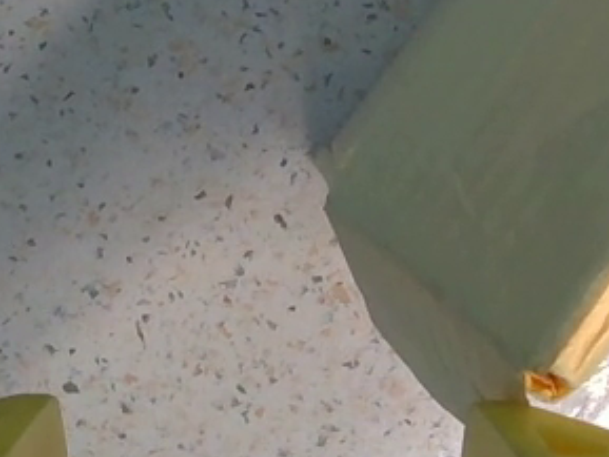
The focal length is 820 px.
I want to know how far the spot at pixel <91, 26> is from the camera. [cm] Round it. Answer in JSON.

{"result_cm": 21}

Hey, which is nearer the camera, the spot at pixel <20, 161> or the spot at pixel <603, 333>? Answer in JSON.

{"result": "spot at pixel <603, 333>"}

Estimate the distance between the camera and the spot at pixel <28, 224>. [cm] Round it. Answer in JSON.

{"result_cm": 22}

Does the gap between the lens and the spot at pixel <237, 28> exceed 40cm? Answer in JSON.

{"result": false}

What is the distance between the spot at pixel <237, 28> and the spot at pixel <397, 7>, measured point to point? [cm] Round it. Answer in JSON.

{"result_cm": 4}

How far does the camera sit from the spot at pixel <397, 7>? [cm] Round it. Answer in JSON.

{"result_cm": 21}

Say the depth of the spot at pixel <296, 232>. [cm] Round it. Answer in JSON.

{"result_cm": 22}

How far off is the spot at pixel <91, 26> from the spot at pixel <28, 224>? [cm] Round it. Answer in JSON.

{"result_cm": 6}

